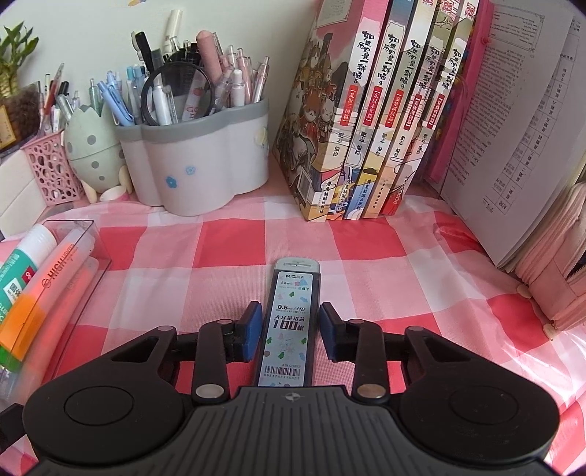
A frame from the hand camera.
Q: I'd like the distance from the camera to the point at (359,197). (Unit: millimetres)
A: About 226 millimetres.
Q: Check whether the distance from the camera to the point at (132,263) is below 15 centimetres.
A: No.
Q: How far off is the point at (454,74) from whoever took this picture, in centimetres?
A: Estimated at 15.4 centimetres.
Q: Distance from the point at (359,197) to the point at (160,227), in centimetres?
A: 17.6 centimetres or so.
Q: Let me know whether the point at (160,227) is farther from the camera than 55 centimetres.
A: No.
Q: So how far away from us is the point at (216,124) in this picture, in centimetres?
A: About 19.3 centimetres from the camera.
